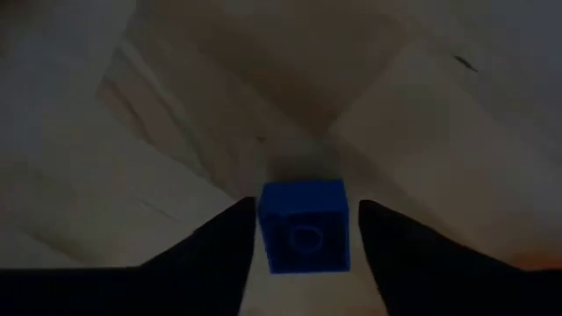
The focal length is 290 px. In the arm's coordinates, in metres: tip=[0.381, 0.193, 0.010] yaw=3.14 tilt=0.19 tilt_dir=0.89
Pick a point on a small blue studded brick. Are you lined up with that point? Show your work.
Small blue studded brick: pixel (302, 230)
Where the gripper would land: (310, 207)
Error right in the image ≈ -0.003 m
Error up in the image ≈ -0.005 m
Image right, in the arm's axes = (cos(yaw), sin(yaw)) = (cos(3.14), sin(3.14)) = (-1.000, 0.002)
Image up, in the arm's axes = (-sin(yaw), cos(yaw)) = (-0.002, -1.000)
Move = error right × image right + error up × image up = -0.003 × (-1.000, 0.002) + (-0.005) × (-0.002, -1.000) = (0.003, 0.005) m
New position = tip + move = (0.381, 0.193) + (0.003, 0.005) = (0.384, 0.198) m
Distance to move = √(0.003² + 0.005²) = 0.006 m
Lined up (within 0.02 m)? 0.006 < 0.02, so yes
